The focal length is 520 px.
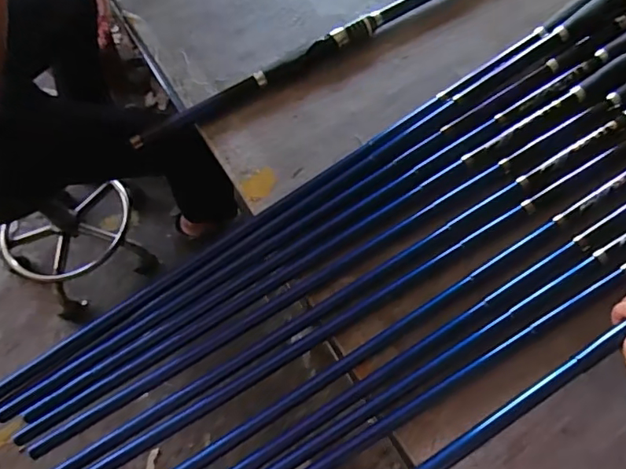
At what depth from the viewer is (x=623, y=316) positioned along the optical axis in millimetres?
420

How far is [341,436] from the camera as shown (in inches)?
19.22

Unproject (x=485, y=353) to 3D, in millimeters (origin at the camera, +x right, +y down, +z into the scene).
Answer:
(172, 118, 500)

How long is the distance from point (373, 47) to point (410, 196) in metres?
0.22

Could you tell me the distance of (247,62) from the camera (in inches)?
27.10

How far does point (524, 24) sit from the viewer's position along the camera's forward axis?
678 millimetres

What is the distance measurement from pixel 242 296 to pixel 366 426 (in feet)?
0.60

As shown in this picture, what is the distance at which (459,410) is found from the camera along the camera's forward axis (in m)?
0.48

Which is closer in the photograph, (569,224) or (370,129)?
(569,224)

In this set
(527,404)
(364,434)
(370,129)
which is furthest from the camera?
(370,129)

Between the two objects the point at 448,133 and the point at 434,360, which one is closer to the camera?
the point at 434,360

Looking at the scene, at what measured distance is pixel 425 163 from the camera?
0.58m

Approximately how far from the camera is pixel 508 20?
68.6cm

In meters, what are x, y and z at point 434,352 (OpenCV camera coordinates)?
(0.122, 0.117, 0.507)

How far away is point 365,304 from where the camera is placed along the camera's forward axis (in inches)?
21.17

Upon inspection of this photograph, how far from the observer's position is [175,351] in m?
0.54

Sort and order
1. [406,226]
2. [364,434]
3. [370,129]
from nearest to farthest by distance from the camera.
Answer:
[364,434] → [406,226] → [370,129]

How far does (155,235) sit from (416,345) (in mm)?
1115

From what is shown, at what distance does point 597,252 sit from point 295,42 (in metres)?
0.46

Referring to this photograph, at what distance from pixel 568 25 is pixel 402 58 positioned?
210 mm

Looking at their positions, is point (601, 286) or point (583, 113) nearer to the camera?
point (601, 286)

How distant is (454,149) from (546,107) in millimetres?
125

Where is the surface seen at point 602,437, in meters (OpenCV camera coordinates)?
(0.265, 0.186, 0.454)
